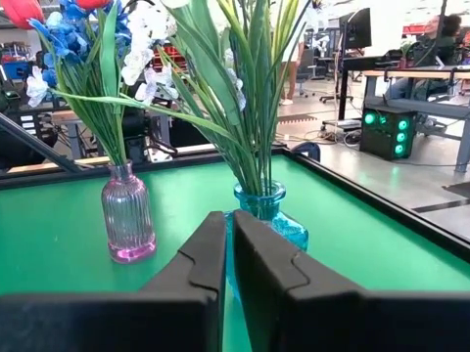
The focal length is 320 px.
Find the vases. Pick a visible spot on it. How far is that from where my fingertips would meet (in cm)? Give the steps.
Where the fingertips would meet: pixel (224, 230), depth ≈ 10.9 cm
Vases: pixel (127, 217), depth ≈ 37.7 cm
Ahead = object depth - fingertip depth = 37.7 - 10.9 = 26.8 cm
Right of the fingertips ≈ -8.9 cm
Down from the fingertips ≈ 3.1 cm
Total distance = sqrt(ahead^2 + right^2 + down^2) = sqrt(26.8^2 + (-8.9)^2 + 3.1^2) = 28.4 cm
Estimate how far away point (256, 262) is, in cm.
7.6
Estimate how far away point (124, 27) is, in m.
0.296
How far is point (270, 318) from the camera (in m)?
0.068
